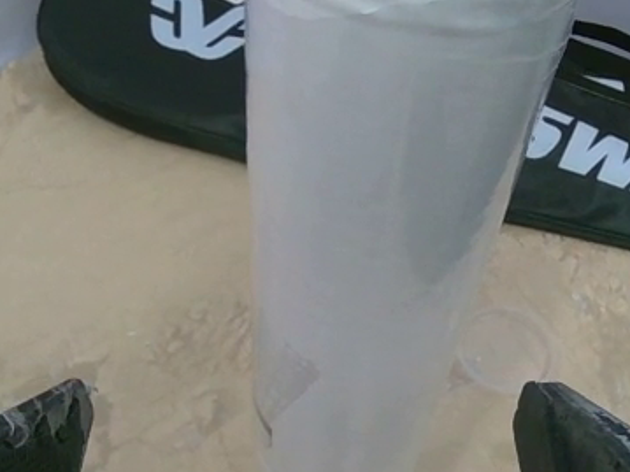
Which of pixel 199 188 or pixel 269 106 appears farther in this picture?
pixel 199 188

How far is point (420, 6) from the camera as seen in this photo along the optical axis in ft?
0.39

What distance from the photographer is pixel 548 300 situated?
0.52 meters

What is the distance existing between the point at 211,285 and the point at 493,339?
19.2 cm

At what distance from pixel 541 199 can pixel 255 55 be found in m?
0.44

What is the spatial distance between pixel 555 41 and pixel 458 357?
37.1 centimetres

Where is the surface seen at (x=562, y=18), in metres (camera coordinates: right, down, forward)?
(0.043, -0.037, 0.129)

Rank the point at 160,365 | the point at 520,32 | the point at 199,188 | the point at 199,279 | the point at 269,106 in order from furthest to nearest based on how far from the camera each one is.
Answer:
the point at 199,188 → the point at 199,279 → the point at 160,365 → the point at 269,106 → the point at 520,32

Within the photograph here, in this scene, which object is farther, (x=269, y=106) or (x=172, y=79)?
(x=172, y=79)

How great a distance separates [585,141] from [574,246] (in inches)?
3.18

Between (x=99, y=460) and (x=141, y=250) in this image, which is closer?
(x=99, y=460)

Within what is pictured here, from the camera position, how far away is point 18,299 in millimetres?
495

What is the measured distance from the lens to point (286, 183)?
160 mm

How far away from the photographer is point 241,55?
0.61 meters

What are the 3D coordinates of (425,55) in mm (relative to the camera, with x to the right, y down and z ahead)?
(18, -29, 124)

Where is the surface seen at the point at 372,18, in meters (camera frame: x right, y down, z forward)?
(0.009, -0.034, 0.120)

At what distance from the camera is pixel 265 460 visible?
0.27 metres

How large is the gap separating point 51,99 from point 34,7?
10.0cm

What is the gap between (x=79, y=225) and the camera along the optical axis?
0.54m

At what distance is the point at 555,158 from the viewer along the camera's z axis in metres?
0.56

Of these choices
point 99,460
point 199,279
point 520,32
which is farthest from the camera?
point 199,279

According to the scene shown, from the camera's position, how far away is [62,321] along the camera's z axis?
1.594 feet

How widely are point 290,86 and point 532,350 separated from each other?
0.39 meters
